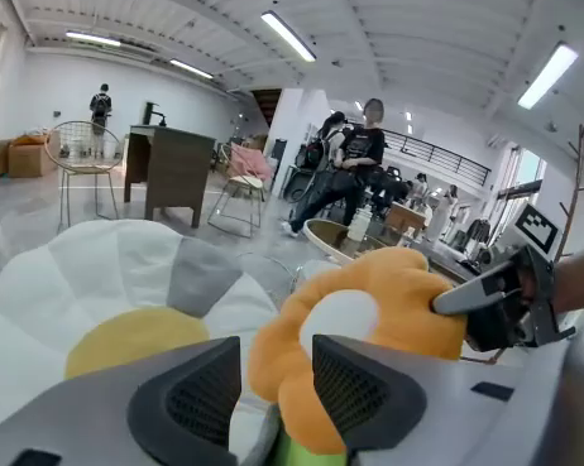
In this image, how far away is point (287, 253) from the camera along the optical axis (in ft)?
5.486

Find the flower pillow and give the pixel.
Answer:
[371, 301]

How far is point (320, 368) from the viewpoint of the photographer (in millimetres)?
85

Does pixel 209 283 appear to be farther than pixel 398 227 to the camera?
No

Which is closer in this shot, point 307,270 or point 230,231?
point 307,270

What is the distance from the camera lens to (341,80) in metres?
3.284

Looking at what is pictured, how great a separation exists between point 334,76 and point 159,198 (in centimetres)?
404.9

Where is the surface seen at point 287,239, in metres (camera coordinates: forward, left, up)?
(1.989, 0.046, -0.066)

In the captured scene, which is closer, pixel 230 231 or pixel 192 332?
pixel 192 332

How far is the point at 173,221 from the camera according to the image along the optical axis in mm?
1483

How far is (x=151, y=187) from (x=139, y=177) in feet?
2.407

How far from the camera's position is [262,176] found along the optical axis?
126.33 inches

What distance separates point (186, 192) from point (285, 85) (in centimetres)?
443.4

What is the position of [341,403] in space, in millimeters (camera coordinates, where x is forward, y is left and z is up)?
(66, -24, -76)

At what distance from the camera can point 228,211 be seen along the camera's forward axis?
2.191 m

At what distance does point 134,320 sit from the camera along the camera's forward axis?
1.400 feet

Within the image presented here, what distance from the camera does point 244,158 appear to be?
3191mm

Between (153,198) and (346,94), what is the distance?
4262 mm
